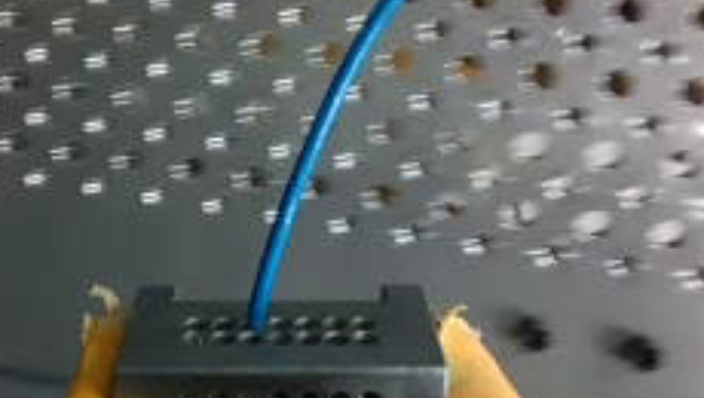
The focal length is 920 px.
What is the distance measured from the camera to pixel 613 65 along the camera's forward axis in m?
0.262

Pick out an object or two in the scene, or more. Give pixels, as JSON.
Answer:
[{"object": "connector", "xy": [280, 362]}]

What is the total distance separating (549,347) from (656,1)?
0.331 feet

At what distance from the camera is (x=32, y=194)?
29.1 centimetres

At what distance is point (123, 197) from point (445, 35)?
11.0 centimetres

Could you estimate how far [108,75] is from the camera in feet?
0.920

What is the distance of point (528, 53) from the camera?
0.264m

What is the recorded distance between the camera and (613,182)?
0.267 meters

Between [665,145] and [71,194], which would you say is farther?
[71,194]

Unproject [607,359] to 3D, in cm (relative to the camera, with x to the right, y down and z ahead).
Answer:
(7.4, 4.7, 27.6)

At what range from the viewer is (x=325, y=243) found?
28.1 cm

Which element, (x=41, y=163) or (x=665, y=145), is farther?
(x=41, y=163)

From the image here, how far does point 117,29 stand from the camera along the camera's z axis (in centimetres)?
27.8

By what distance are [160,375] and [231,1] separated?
0.590ft

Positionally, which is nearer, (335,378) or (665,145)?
(335,378)

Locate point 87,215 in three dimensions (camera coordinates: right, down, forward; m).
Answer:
(-0.085, 0.005, 0.289)

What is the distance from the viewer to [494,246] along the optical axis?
10.80 inches

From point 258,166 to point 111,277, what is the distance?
0.062 meters
